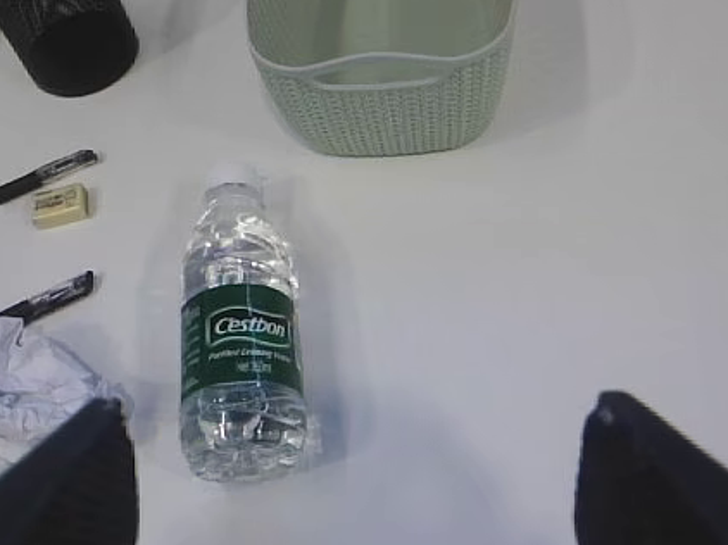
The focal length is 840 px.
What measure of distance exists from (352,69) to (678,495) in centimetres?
38.0

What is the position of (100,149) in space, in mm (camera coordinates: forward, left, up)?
(557, 174, 82)

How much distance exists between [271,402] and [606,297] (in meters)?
0.187

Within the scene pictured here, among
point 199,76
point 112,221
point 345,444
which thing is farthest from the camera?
point 199,76

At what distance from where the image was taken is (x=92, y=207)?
533mm

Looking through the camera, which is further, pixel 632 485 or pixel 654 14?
pixel 654 14

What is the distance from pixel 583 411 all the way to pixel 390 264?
0.132m

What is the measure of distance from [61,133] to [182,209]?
0.383 feet

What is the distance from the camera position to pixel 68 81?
576 mm

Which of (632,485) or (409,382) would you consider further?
(409,382)

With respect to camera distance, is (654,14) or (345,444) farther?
(654,14)

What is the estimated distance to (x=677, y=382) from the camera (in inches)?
16.65

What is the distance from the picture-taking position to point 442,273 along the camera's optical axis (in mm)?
473

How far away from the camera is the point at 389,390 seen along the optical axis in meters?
0.442

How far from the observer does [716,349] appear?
1.407 ft

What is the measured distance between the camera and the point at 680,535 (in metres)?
0.088

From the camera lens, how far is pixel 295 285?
46.9 centimetres

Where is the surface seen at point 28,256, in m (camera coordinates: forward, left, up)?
(0.520, 0.206, 0.010)

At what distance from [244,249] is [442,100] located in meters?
0.135

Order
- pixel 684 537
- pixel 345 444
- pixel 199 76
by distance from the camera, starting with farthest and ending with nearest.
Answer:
pixel 199 76
pixel 345 444
pixel 684 537

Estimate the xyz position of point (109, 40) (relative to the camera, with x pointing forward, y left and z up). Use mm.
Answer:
(568, 172, 157)

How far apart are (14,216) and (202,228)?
16.0 cm

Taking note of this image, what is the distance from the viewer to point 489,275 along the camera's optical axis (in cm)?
46.9
